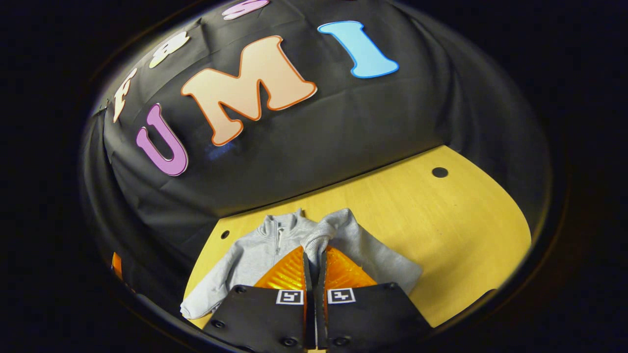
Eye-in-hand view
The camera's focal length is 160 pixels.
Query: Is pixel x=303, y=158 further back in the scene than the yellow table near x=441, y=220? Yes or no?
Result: yes
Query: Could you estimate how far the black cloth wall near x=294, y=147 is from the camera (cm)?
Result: Approximately 48.8 cm.
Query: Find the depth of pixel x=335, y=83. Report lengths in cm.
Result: About 37.4 cm.
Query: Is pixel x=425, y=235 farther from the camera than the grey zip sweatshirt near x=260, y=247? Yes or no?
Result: no
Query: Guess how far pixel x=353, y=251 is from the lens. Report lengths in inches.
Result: Its depth is about 5.6 in.
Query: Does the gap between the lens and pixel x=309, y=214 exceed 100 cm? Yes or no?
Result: no
